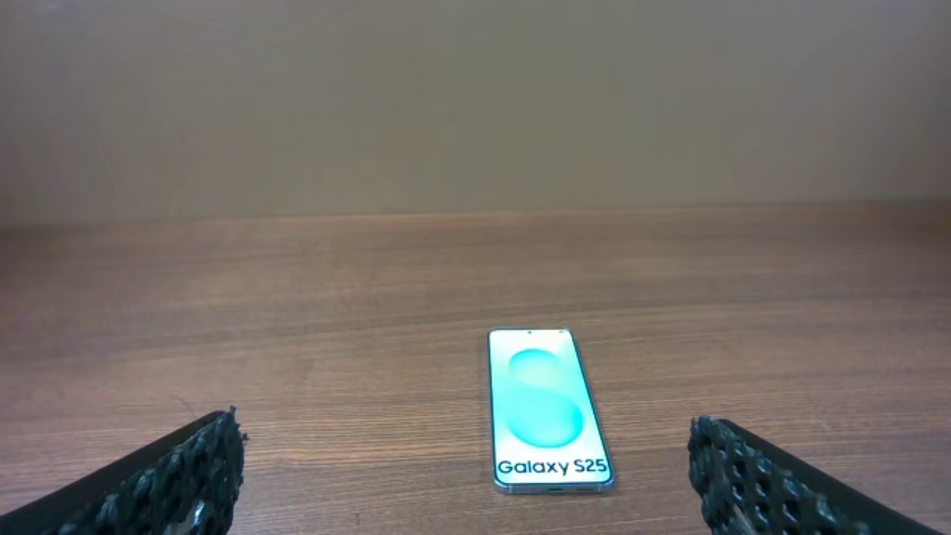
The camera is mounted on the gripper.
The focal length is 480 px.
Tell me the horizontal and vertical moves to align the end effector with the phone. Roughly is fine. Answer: Move 5 centimeters to the right and 16 centimeters down to align with the phone.
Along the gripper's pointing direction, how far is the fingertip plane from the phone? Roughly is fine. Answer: About 15 centimeters along the axis.
